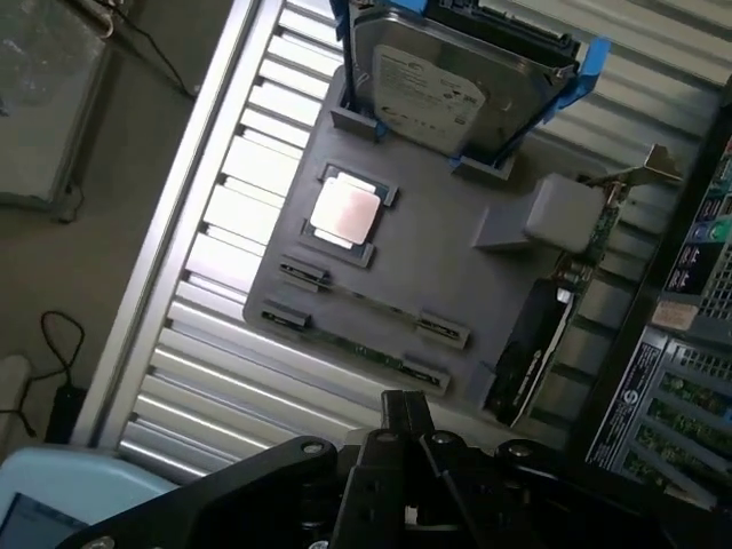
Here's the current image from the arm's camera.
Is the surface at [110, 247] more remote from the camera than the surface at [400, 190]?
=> yes
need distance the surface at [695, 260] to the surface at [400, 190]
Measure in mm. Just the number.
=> 207
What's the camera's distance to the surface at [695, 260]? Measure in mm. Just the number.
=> 302
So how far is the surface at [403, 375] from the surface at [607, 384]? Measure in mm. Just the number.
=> 149
